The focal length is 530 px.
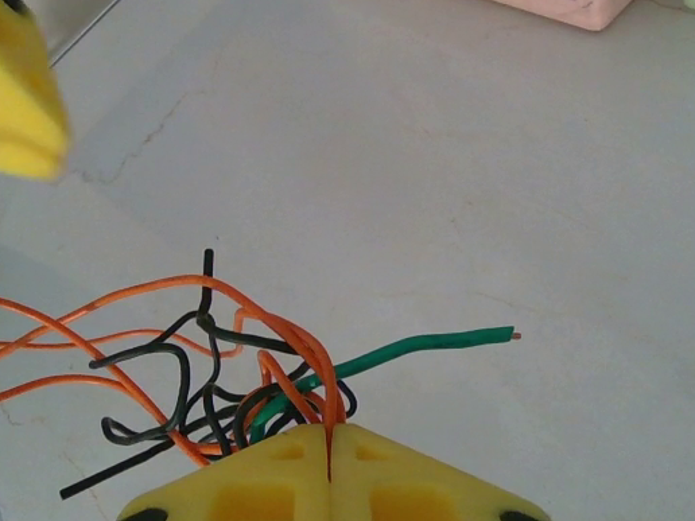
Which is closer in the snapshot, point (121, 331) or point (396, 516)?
point (396, 516)

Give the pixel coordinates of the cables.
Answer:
(220, 357)

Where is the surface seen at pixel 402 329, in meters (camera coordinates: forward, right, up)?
(0.229, 0.023, -0.029)

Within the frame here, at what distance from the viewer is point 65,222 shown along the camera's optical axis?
1.189 ft

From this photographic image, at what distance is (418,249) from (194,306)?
0.124m

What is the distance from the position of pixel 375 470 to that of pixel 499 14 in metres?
0.280

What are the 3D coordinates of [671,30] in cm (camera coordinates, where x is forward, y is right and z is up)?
(24.3, 14.6, 10.4)

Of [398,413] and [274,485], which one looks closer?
[274,485]

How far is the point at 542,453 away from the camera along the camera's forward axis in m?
0.187

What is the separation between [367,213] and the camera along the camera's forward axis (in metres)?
0.263

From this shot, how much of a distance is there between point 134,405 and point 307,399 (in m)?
0.195

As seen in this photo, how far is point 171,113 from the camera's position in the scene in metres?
0.370

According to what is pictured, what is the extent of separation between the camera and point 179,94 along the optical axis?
0.377 m

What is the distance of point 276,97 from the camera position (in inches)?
13.04

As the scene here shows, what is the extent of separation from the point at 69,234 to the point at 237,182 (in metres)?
0.137

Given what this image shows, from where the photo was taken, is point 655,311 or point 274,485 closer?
point 274,485

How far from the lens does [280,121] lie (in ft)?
1.050

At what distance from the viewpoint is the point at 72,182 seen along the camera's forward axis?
38.2 centimetres
